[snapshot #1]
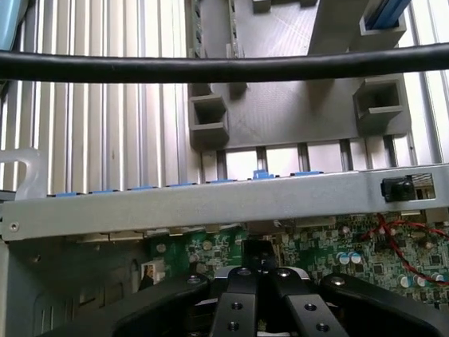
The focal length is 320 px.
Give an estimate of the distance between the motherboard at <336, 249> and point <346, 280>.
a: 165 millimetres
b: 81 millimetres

a

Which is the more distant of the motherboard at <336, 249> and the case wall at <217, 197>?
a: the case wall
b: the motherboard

b

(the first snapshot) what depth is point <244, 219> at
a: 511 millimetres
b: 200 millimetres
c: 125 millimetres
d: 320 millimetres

c

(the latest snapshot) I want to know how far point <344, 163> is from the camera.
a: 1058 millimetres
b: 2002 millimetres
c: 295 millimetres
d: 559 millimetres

c

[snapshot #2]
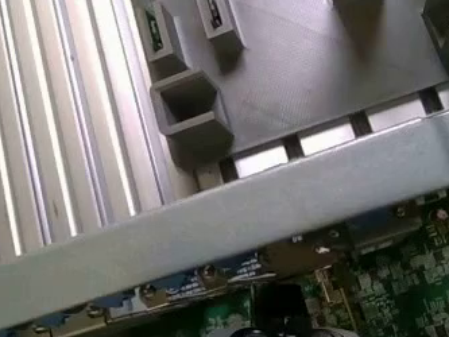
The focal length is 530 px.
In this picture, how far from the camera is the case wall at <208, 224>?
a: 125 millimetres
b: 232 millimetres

a

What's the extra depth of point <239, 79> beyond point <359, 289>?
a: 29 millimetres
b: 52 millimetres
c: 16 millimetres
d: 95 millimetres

b

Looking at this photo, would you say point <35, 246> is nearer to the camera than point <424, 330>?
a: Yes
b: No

b

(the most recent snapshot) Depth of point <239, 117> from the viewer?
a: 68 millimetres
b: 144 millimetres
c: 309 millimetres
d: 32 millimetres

c

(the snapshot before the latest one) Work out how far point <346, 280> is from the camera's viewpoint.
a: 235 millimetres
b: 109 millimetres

b

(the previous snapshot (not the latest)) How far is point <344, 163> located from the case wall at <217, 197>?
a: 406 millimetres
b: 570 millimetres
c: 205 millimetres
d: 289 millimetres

c

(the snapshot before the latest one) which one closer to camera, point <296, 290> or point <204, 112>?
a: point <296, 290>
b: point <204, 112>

a

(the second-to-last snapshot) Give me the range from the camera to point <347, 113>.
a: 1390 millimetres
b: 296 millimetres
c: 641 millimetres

b

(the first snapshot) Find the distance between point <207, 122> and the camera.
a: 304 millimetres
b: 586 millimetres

a

